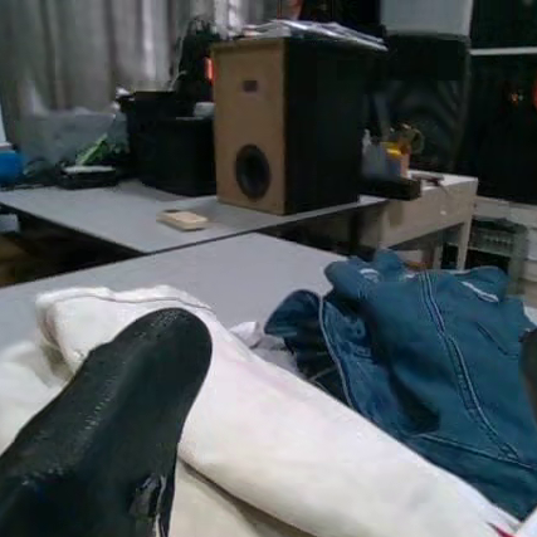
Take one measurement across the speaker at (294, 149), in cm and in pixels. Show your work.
True span ≈ 32.6 cm
Edge pixels: (293, 38), (296, 211)
Apparent span = √((296 − 293)² + (211 − 38)²) = 173 px
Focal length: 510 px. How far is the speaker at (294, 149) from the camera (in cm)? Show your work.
Depth = focal length × true span ÷ apparent span = 510 × 32.6 ÷ 173 = 96.1 cm
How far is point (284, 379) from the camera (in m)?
0.30
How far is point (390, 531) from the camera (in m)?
0.18
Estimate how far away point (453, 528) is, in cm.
19.8
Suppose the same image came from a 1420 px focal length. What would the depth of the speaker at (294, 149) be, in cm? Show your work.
Depth = focal length × true span ÷ apparent span = 1420 × 32.6 ÷ 173 = 267.6 cm
